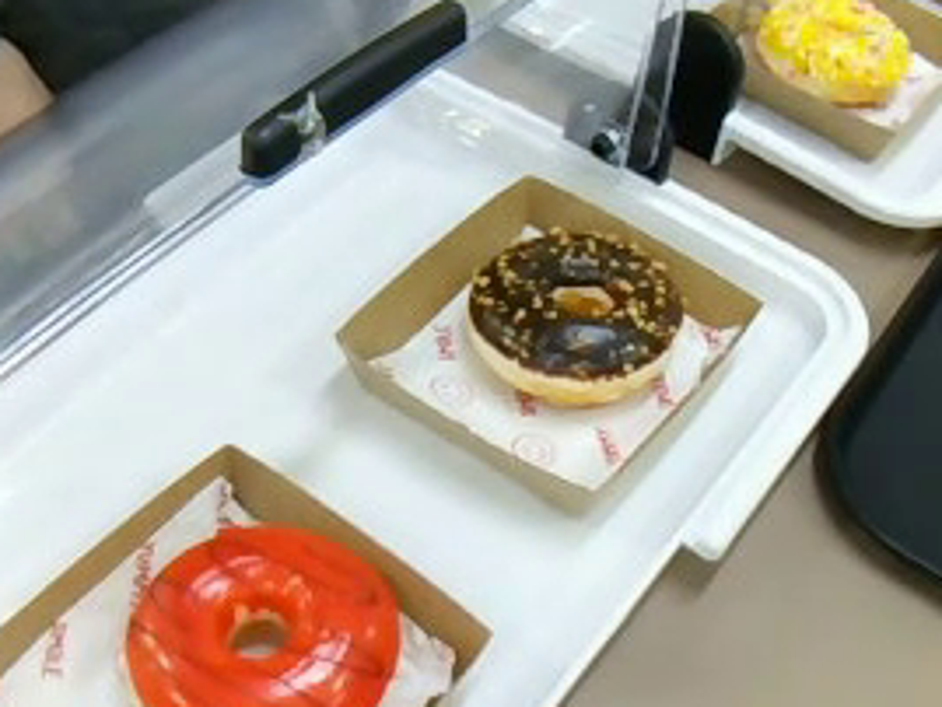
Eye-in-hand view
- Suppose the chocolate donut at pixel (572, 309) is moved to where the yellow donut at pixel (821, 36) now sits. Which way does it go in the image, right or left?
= right
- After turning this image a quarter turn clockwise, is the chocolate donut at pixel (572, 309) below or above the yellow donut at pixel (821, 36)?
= above
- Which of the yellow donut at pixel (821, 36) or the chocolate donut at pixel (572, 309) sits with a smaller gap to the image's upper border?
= the yellow donut
